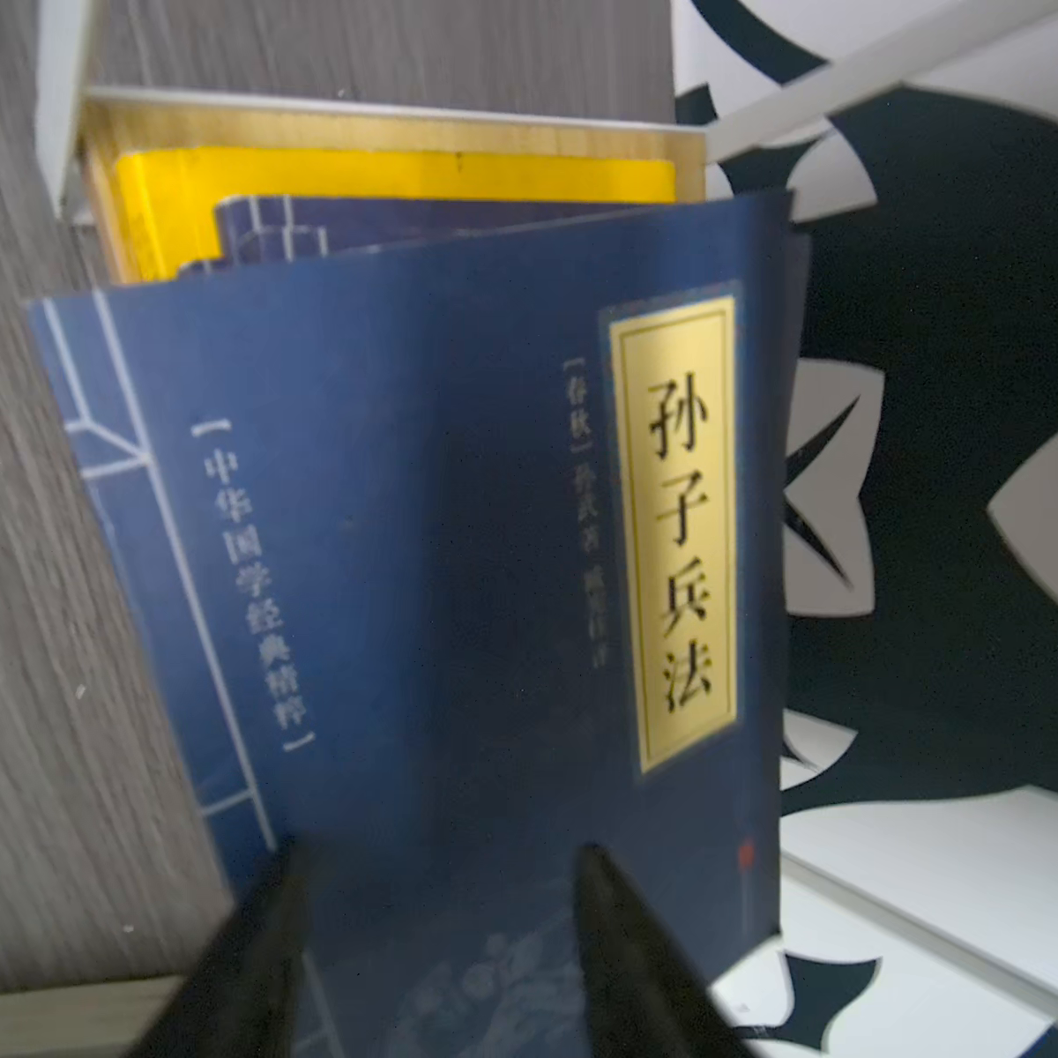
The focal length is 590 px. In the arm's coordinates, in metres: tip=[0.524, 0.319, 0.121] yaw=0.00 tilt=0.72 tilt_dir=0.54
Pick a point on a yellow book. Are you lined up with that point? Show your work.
Yellow book: at (393, 179)
Spot straight below the gripper: (412, 852)
Offset right in the picture: about 0.019 m, after correcting for the viewing angle (in raw pixels, the point is left of the landing spot)
Offset up in the picture: about 0.116 m
Picture right, in the arm's axes = (cos(yaw), sin(yaw)) = (cos(0.00), sin(0.00)) = (1.000, 0.000)
Picture up, in the arm's axes = (-sin(yaw), cos(yaw)) = (0.000, 1.000)
Move = offset right * picture right + offset up * picture up = 0.019 * (1.000, 0.000) + 0.116 * (0.000, 1.000) = (0.019, 0.116) m
New position = tip + move = (0.524, 0.319) + (0.019, 0.116) = (0.543, 0.435) m
Length of the move = sqrt(0.019^2 + 0.116^2) = 0.118 m
Lined up (within 0.02 m)? 0.118 >= 0.02, so no
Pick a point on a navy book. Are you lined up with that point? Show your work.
Navy book: at (411, 549)
Spot straight below the gripper: (412, 852)
Offset right in the picture: about -0.001 m
Offset up in the picture: about 0.049 m
Picture right, in the arm's axes = (cos(yaw), sin(yaw)) = (cos(0.00), sin(0.00)) = (1.000, 0.000)
Picture up, in the arm's axes = (-sin(yaw), cos(yaw)) = (0.000, 1.000)
Move = offset right * picture right + offset up * picture up = -0.001 * (1.000, 0.000) + 0.049 * (0.000, 1.000) = (-0.001, 0.049) m
New position = tip + move = (0.524, 0.319) + (-0.001, 0.049) = (0.523, 0.368) m
Length of the move = sqrt((-0.001)^2 + 0.049^2) = 0.049 m
Lined up (within 0.02 m)? 0.049 >= 0.02, so no
